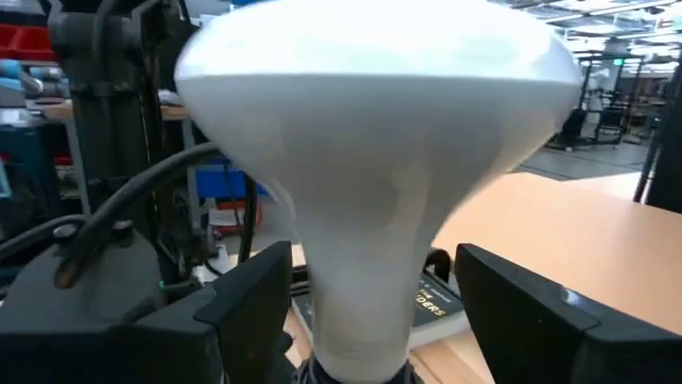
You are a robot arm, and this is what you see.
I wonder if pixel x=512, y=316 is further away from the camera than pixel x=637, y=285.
No
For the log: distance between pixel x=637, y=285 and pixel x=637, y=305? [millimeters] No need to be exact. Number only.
74
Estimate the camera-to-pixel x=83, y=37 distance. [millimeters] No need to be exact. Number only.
237
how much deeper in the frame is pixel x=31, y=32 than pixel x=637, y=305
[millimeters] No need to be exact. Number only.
2595
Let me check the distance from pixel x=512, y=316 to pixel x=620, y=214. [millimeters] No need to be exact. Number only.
1042
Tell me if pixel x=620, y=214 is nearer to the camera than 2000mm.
Yes
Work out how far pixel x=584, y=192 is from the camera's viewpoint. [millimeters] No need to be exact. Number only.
1048
